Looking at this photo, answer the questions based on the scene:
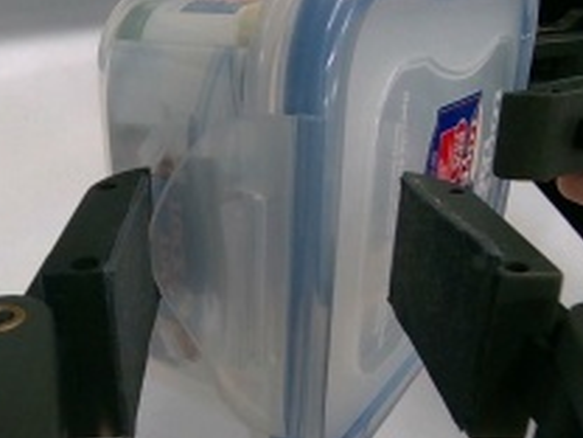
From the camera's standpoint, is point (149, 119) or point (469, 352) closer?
point (469, 352)

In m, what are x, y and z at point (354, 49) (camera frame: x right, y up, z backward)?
(0.010, 0.027, -0.101)

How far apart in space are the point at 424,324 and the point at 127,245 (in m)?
0.05

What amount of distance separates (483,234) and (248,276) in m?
0.04

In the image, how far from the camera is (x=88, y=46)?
268mm

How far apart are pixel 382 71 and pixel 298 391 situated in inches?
2.37

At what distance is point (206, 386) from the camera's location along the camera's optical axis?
0.439 ft

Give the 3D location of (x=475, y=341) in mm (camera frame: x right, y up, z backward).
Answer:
(25, -17, -85)

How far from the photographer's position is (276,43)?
0.315ft

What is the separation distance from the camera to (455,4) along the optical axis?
5.42 inches

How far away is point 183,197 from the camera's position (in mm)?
118

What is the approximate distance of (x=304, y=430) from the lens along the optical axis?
0.374ft

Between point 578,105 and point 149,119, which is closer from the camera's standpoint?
point 149,119

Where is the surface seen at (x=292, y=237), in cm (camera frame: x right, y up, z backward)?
(0.0, -0.3, -10.1)

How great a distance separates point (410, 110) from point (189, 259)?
57 mm

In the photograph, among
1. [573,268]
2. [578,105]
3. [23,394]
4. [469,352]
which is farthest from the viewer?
[573,268]

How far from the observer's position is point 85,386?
81mm

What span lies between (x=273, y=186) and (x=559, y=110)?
0.09m

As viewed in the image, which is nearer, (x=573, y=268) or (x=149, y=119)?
(x=149, y=119)

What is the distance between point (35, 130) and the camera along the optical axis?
8.80 inches

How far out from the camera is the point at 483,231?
9.1 centimetres

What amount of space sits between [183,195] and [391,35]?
0.05 meters

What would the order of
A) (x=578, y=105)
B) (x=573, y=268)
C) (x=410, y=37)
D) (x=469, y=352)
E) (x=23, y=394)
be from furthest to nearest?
1. (x=573, y=268)
2. (x=578, y=105)
3. (x=410, y=37)
4. (x=469, y=352)
5. (x=23, y=394)
